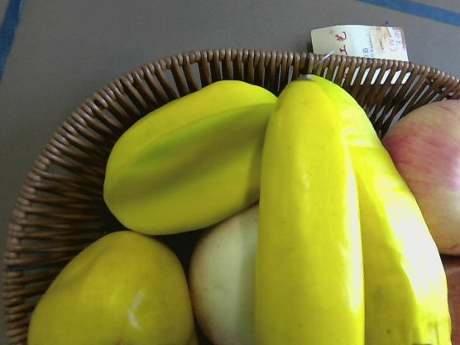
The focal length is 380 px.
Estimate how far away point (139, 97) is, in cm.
20.8
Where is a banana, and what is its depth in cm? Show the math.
Location: (309, 294)
Edges: (259, 212), (357, 212)
Apparent size = 357 - 259 = 98 px
Actual size: about 3.7 cm
Depth = focal length * actual size / apparent size = 380 * 3.7 / 98 = 14.3 cm
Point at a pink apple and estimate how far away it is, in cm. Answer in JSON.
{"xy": [455, 148], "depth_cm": 18.4}
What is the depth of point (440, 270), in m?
0.163
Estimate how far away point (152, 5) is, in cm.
25.5
